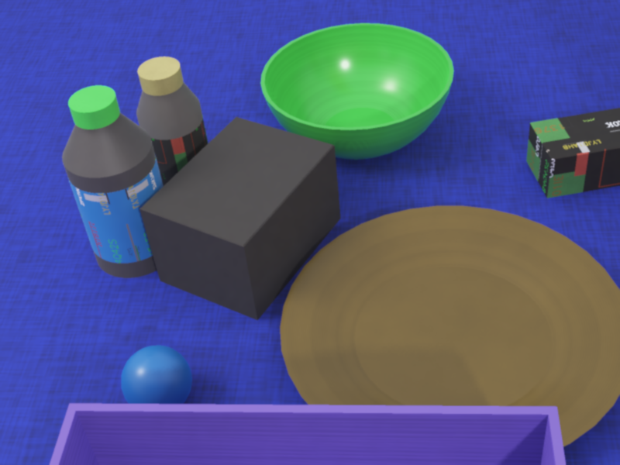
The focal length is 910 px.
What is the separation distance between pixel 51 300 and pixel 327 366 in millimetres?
211

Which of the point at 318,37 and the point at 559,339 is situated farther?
the point at 318,37

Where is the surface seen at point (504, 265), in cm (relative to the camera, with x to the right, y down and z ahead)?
(13.1, 2.2, 61.3)

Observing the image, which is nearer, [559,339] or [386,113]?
[559,339]

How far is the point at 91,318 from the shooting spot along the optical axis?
62.0cm

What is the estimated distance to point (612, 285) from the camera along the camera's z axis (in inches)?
22.63

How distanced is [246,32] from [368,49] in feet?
0.543

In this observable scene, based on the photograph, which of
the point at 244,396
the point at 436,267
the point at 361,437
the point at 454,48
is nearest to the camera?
the point at 361,437

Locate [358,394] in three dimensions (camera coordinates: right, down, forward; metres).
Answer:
(0.029, 0.097, 0.542)

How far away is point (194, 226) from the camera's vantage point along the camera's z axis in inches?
22.65

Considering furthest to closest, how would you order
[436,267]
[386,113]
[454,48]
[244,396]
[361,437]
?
1. [454,48]
2. [386,113]
3. [436,267]
4. [244,396]
5. [361,437]

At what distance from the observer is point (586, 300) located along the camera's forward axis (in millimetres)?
576

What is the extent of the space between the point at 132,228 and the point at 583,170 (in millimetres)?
323

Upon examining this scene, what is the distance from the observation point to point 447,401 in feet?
1.769

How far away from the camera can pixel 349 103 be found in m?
0.772

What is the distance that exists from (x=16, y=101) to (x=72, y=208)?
0.177 m

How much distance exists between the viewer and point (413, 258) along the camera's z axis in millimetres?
625

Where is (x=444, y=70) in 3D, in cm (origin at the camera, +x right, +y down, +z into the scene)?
(10.6, -12.8, 71.8)

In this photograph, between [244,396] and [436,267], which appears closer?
[244,396]

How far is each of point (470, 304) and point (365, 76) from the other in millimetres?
262

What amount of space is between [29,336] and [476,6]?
20.87 inches

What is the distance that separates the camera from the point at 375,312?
0.596 m

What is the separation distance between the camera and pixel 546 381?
0.541 m
